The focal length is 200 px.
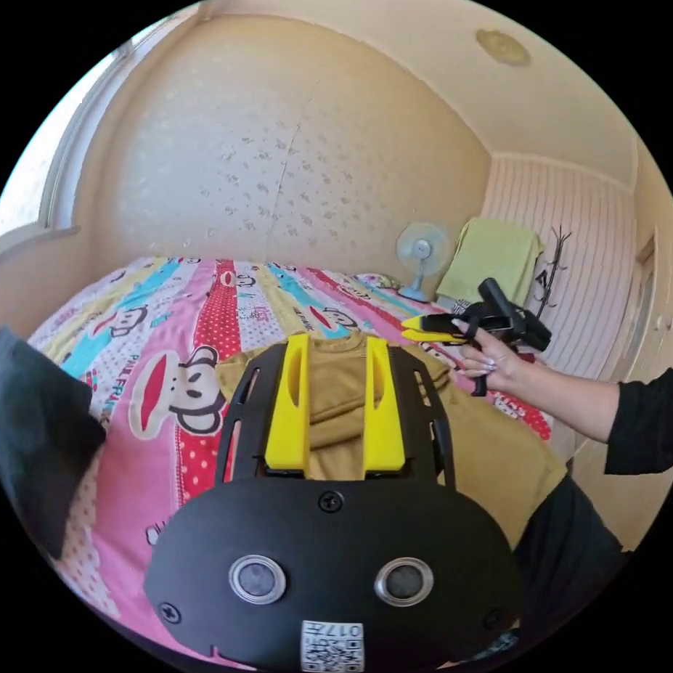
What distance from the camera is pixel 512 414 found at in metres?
0.409

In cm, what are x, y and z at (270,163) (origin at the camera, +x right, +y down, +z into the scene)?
(-46.1, -119.8, 109.2)

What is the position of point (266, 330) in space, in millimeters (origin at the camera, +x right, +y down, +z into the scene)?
(-194, -17, 553)

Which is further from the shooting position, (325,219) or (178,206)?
(325,219)

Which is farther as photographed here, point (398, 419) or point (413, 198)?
point (413, 198)

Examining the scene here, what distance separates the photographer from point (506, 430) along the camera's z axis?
34.1 centimetres

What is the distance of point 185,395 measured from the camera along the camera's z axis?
0.295m

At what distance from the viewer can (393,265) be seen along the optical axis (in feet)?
6.437

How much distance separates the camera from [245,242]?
1321 mm

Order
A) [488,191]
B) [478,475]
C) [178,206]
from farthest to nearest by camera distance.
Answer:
[488,191] → [178,206] → [478,475]

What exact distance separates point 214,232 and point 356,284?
3.634 feet

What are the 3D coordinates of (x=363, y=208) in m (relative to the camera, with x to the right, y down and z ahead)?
(0.222, -1.084, 1.549)

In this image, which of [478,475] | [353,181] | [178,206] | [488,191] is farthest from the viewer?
[488,191]

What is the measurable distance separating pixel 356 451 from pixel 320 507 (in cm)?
26.0

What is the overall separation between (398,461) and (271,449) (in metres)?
0.044

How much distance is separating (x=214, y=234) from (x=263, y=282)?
2.183 ft

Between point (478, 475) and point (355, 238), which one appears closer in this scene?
point (478, 475)

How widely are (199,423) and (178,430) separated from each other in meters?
0.036

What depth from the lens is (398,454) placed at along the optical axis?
6.3cm

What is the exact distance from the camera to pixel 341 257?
5.568 feet

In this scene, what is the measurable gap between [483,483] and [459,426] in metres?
0.133

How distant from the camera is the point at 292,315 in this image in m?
0.683

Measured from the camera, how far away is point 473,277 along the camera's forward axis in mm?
2089
